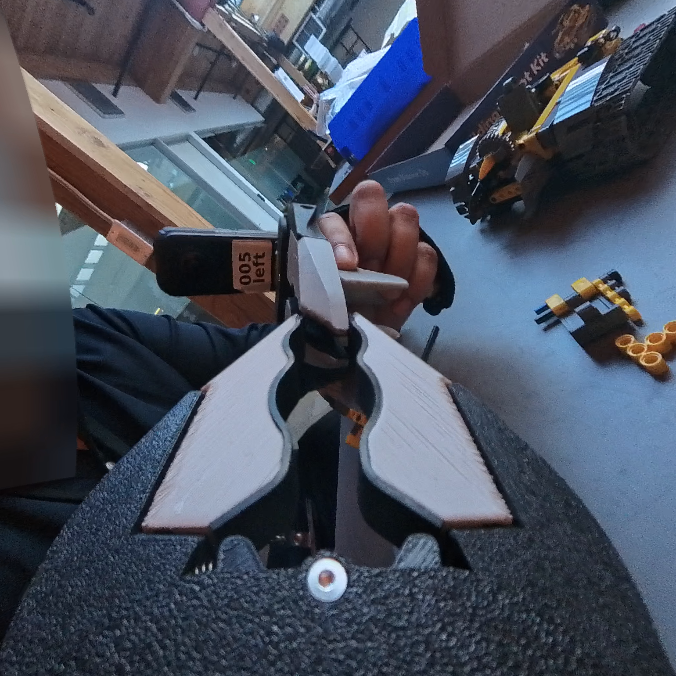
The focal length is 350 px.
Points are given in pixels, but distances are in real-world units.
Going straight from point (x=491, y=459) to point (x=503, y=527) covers 15 mm.
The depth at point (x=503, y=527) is 62 mm.
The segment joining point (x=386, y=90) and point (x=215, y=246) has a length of 717 mm.
